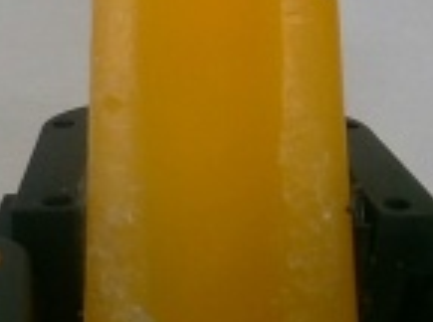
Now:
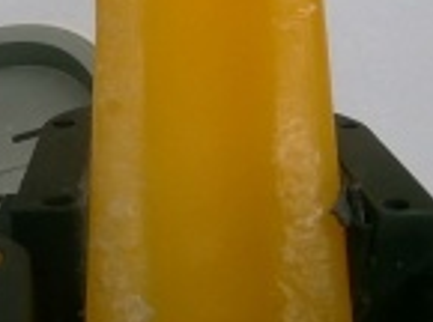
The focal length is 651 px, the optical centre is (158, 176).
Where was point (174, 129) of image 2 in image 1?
moved
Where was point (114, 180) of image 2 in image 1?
moved
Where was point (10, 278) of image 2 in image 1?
on the gripper
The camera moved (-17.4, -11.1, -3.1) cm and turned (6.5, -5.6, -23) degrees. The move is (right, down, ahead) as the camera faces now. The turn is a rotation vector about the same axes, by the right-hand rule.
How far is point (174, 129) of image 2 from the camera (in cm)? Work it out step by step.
Match in image 1: it moved, so can't triangulate
Estimated depth ≈ 8.4 cm
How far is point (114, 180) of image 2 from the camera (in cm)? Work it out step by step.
Match in image 1: it moved, so can't triangulate
Estimated depth ≈ 8.2 cm
